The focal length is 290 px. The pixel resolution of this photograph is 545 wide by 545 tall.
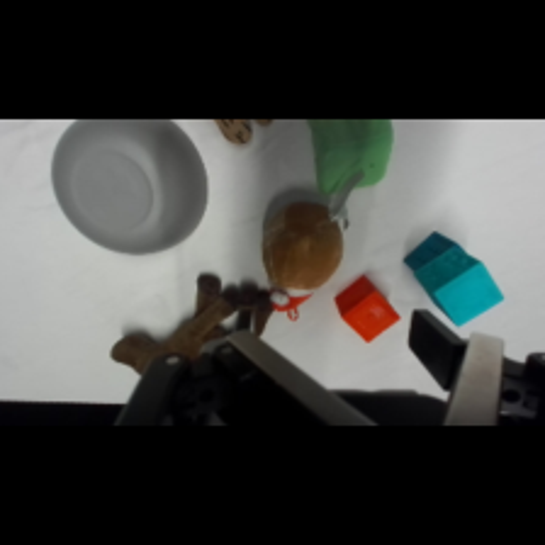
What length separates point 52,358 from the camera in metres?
0.454

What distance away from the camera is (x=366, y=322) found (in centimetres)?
38.5

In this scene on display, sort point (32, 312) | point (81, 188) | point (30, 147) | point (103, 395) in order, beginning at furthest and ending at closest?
point (103, 395)
point (32, 312)
point (30, 147)
point (81, 188)

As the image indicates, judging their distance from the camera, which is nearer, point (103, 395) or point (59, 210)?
point (59, 210)

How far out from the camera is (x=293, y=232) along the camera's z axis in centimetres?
31.2

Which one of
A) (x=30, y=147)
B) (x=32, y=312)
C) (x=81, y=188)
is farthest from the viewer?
(x=32, y=312)

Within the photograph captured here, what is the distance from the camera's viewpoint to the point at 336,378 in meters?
0.480

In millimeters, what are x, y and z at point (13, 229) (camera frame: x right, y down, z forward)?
(-334, -60, 378)

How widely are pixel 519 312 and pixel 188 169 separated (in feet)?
1.669

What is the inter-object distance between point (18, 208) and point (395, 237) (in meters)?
0.484

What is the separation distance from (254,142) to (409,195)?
0.206 m

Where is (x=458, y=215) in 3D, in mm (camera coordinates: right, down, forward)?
(242, -80, 385)

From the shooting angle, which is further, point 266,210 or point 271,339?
point 271,339

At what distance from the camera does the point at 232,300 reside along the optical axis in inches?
15.61

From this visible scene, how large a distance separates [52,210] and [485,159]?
21.31 inches

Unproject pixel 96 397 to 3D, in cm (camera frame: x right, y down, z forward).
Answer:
(-29.2, 20.1, 48.3)

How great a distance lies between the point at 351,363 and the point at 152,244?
0.344 meters

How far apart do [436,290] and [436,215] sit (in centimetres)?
11.8

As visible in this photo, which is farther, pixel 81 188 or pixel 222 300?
pixel 222 300

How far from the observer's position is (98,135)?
0.293m

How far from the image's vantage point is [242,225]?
382 mm

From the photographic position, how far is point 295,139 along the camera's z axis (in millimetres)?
347

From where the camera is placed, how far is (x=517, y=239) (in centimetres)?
39.9
